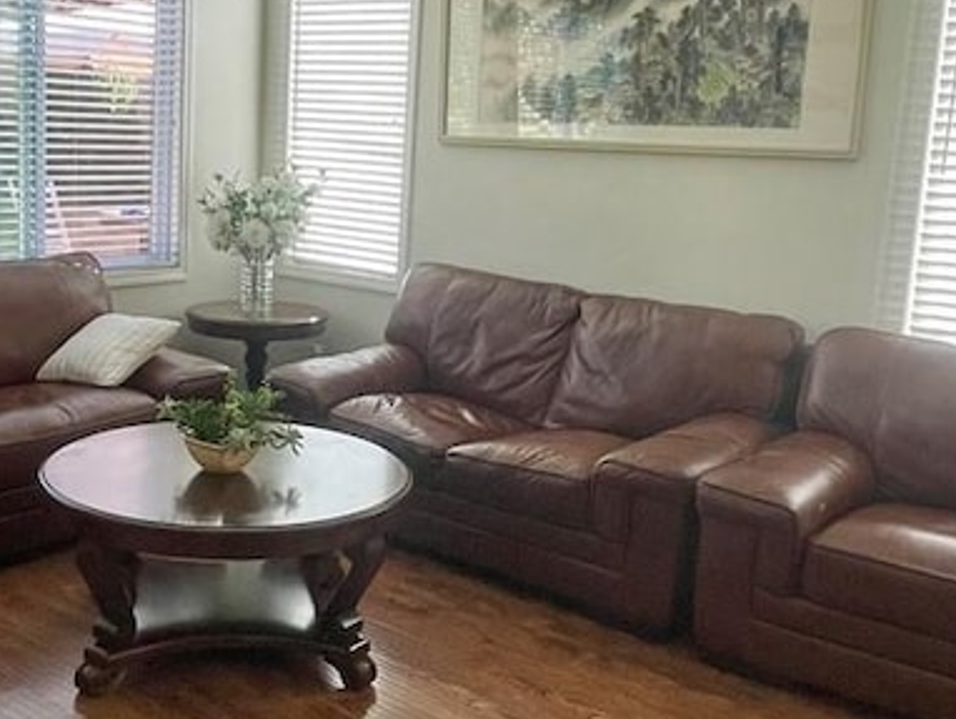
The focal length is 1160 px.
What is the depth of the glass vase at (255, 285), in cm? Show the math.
Edge pixels: (257, 252), (257, 318)
Actual span: about 29.1 cm
Span in pixels = 318 - 252 = 66 px
Distance from the camera = focal length * actual span / span in pixels = 1160 * 29.1 / 66 = 511.5 cm
